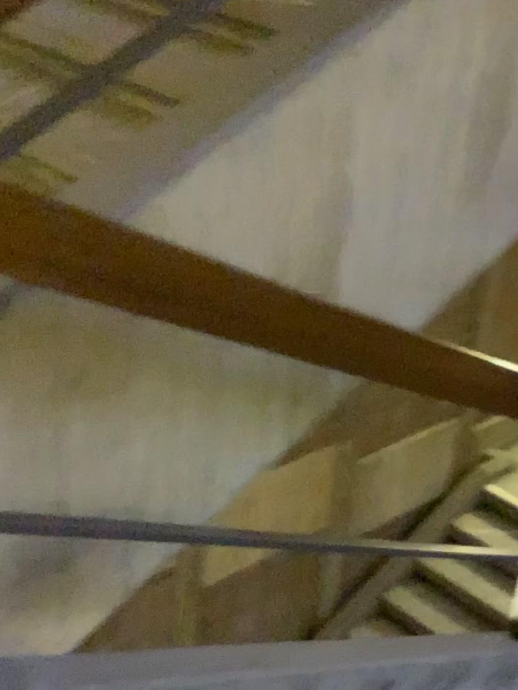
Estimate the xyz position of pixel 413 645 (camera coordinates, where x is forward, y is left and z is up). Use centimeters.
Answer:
(295, -40, -79)

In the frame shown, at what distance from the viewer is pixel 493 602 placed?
330cm

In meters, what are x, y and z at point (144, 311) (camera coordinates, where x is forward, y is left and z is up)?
(1.79, 0.17, 0.05)

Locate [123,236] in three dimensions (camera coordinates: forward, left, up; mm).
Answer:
(1700, 196, 156)

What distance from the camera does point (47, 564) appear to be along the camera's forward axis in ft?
6.98

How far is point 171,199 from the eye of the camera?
1.99 metres

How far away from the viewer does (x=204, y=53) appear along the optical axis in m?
3.09

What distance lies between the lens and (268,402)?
239cm

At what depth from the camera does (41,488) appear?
2.01 meters

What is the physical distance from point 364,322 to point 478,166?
56cm

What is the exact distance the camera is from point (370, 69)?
2.21 m

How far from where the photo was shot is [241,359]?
7.52 ft

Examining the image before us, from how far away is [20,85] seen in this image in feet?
10.3

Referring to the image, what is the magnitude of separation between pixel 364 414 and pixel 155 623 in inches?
27.4
